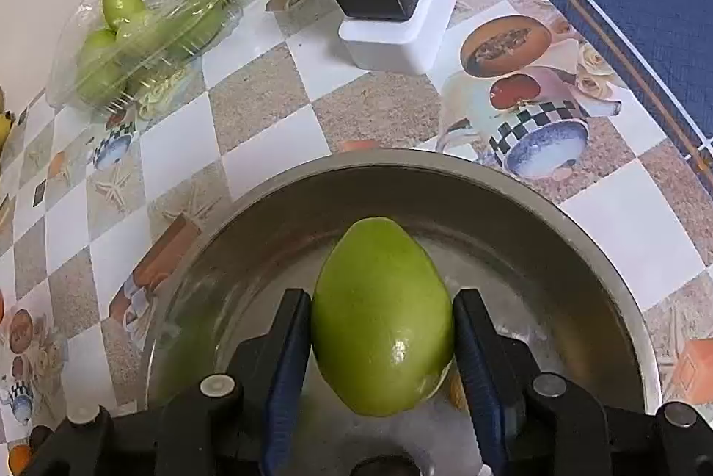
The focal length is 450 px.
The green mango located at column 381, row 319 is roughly 3.6 centimetres across.
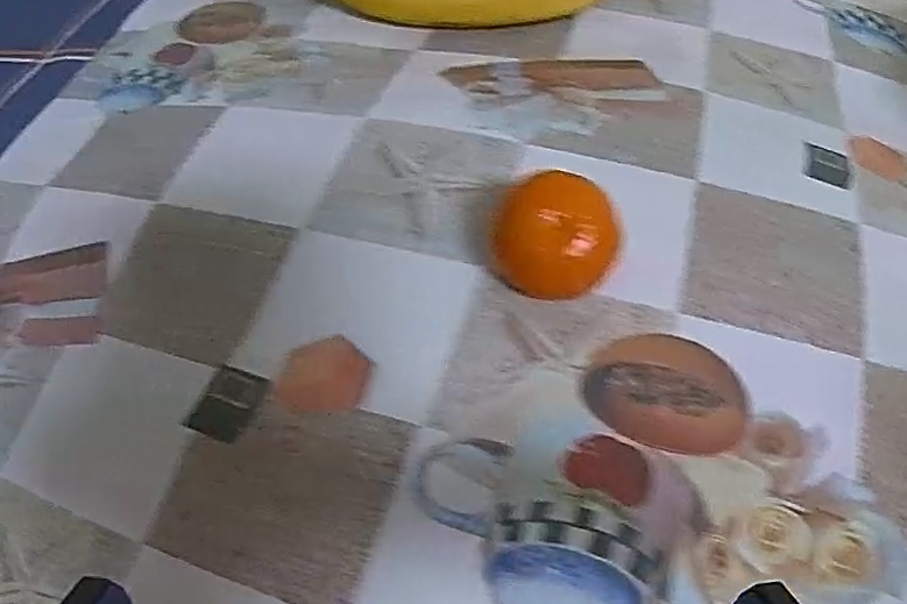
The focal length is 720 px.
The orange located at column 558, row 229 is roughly 3.7 centimetres across.
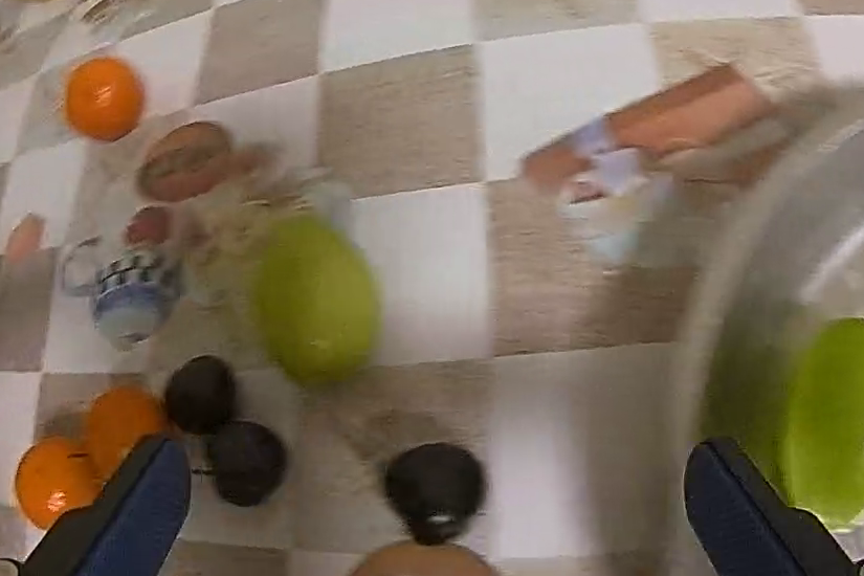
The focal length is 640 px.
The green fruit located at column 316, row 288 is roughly 3.8 centimetres across.
